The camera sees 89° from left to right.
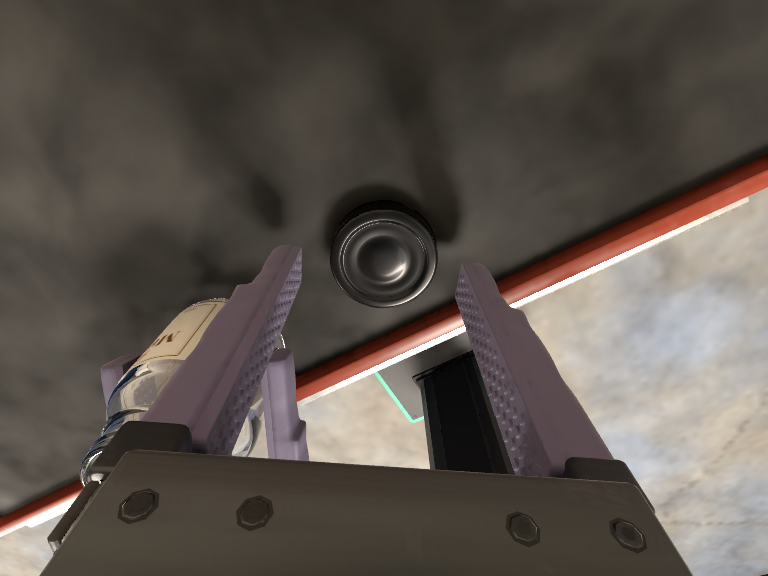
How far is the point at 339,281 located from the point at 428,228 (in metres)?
0.047

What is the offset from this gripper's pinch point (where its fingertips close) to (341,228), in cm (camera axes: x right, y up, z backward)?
(-1.7, 1.9, -0.1)

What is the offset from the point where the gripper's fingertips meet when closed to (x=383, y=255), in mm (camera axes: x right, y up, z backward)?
(1, 8, -7)

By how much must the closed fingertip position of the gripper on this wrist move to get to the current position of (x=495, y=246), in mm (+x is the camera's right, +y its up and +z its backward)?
(55, 13, -18)

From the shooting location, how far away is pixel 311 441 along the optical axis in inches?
63.33

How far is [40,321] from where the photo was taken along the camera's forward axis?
20.5cm

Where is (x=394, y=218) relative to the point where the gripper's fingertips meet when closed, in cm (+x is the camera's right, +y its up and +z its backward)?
(0.6, 2.3, 0.2)

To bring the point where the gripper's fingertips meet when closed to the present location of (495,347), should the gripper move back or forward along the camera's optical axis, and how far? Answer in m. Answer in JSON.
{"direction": "back", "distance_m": 0.052}

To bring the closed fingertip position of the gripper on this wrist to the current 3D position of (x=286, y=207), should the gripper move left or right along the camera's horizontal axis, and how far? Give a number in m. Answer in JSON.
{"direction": "left", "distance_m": 0.043}

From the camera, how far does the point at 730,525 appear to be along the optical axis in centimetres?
187.4

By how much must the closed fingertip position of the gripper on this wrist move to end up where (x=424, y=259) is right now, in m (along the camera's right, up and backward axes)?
(0.020, 0.006, -0.008)

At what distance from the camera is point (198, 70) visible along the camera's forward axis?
15.2 cm

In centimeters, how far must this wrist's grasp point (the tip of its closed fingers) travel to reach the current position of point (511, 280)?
6.9

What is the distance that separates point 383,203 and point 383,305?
0.048m

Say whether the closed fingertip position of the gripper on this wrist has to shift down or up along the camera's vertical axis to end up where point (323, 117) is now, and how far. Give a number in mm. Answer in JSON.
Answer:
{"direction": "up", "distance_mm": 63}

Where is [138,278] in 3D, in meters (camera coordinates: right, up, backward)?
(-0.122, 0.005, -0.194)

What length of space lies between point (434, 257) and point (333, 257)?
4.5 centimetres

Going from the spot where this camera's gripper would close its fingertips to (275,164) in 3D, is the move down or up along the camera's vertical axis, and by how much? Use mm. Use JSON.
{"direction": "up", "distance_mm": 46}

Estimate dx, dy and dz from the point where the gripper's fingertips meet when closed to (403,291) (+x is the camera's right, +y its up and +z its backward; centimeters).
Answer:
(1.1, -0.8, -1.6)

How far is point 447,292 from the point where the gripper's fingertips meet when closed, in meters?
0.046
